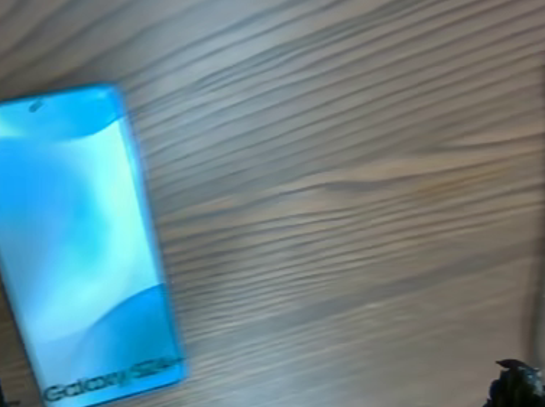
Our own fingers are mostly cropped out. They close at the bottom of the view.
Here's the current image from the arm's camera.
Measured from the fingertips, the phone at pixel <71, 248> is 0.152 metres away.
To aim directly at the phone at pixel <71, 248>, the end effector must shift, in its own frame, down.
